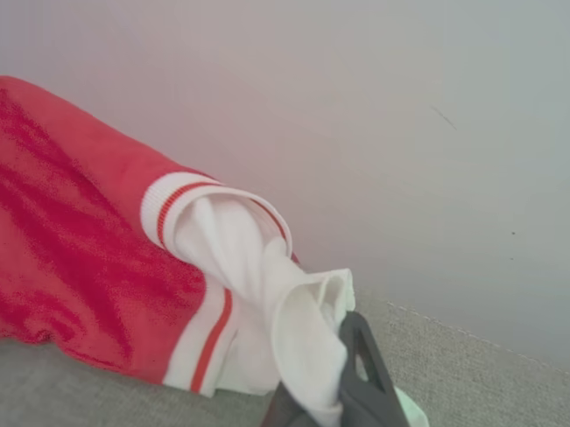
* **depth at the point at (249, 116):** 29.9 cm
* **sensor-to-point at (325, 229) distance:** 34.9 cm
* **shallower of the point at (348, 262) and the point at (538, 216):** the point at (538, 216)
